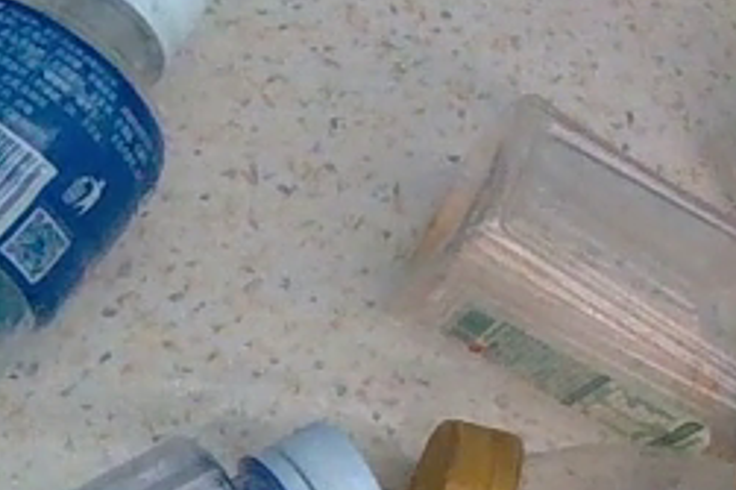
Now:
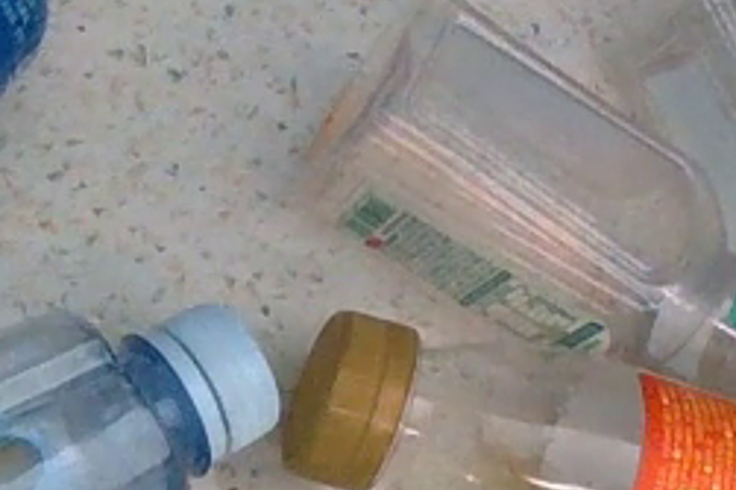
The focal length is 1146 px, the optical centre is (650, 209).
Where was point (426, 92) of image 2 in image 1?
[520, 203]
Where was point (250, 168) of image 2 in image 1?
[357, 277]
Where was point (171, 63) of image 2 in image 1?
[281, 179]
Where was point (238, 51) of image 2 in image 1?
[344, 162]
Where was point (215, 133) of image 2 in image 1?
[324, 245]
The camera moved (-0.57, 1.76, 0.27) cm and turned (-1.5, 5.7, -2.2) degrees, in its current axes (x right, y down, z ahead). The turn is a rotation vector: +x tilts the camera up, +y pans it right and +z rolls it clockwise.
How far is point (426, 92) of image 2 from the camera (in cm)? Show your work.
In image 1: (520, 203)
Lens distortion: small
With the camera's turn undone = (520, 203) rotated by (1.5, -5.7, 2.2) degrees = (404, 165)
Shift in y = 165 - 92 = 73 px
Pixels from centre = 165 - 209 = -44 px
Depth = (focal length * move down - pixels from centre * move ahead) / shift = (1146 * 1.76 - (-44) * 0.27) / 73 = (2016.96 - (-11.88)) / 73 = 2028.84 / 73 = 27.8 cm
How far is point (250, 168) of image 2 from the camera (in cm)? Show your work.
In image 1: (357, 277)
Lens distortion: small
With the camera's turn undone = (357, 277) rotated by (1.5, -5.7, 2.2) degrees = (230, 235)
Shift in y = 235 - 168 = 67 px
Pixels from centre = 235 - 209 = 26 px
Depth = (focal length * move down - pixels from centre * move ahead) / shift = (1146 * 1.76 - 26 * 0.27) / 67 = (2016.96 - 7.02) / 67 = 2009.94 / 67 = 30.0 cm
